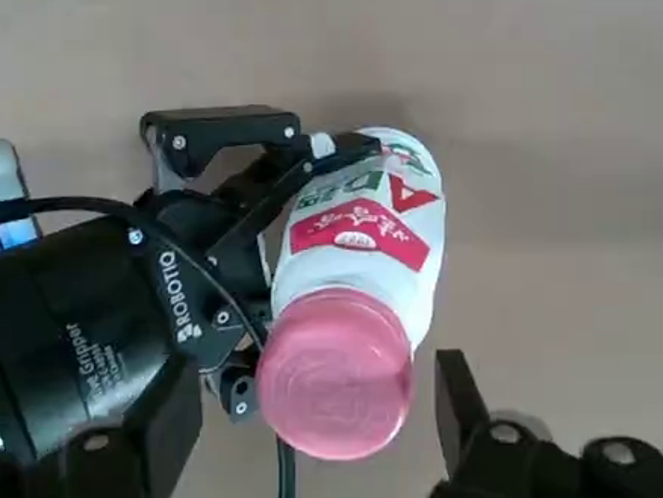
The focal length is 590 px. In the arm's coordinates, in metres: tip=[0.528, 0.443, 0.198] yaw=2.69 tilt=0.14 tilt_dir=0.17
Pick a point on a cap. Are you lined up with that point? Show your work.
Cap: pixel (332, 374)
Going straight down, the gripper lands at: (321, 368)
Gap right in the image ≈ 0.005 m
Gap up in the image ≈ 0.004 m
Image right, in the arm's axes = (cos(yaw), sin(yaw)) = (cos(2.69), sin(2.69)) = (-0.900, 0.436)
Image up, in the arm's axes = (-sin(yaw), cos(yaw)) = (-0.436, -0.900)
Move = gap right × image right + gap up × image up = 0.005 × (-0.900, 0.436) + 0.004 × (-0.436, -0.900) = (-0.006, -0.001) m
Goal = tip + move = (0.528, 0.443) + (-0.006, -0.001) = (0.522, 0.442) m
Length of the move = √((-0.006)² + (-0.001)²) = 0.006 m
Lined up (within 0.02 m)? 0.006 < 0.02, so yes
